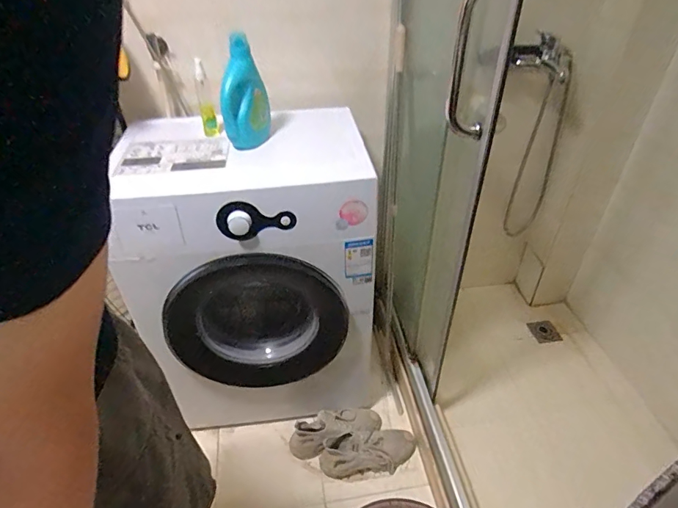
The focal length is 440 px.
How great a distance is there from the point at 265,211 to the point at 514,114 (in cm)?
97.8

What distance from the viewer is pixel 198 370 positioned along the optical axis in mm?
1175

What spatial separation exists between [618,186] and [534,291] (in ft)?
1.742

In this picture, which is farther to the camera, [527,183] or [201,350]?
[527,183]

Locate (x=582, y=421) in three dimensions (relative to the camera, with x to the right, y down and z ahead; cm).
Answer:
(76.8, 53.0, 138.6)

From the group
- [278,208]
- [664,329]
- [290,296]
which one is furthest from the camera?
[664,329]

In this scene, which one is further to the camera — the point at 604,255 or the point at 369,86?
the point at 604,255

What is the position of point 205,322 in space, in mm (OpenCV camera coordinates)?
(-341, 175, 1116)

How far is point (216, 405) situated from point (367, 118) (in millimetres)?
1000

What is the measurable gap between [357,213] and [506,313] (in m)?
1.070

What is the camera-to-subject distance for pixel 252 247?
963mm

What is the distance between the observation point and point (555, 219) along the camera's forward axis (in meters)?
1.690

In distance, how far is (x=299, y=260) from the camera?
3.321 ft

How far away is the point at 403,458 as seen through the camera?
128.5 cm

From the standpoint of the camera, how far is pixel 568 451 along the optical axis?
1.324 m

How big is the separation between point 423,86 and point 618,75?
565 mm

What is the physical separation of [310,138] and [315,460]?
36.65 inches

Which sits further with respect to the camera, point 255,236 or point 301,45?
point 301,45

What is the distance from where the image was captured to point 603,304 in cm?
160.0

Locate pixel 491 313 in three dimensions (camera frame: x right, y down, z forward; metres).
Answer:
(0.619, 0.239, 1.776)

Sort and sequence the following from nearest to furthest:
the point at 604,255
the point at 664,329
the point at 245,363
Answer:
the point at 245,363
the point at 664,329
the point at 604,255

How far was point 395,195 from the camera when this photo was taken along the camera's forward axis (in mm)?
1386

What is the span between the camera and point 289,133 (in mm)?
1172
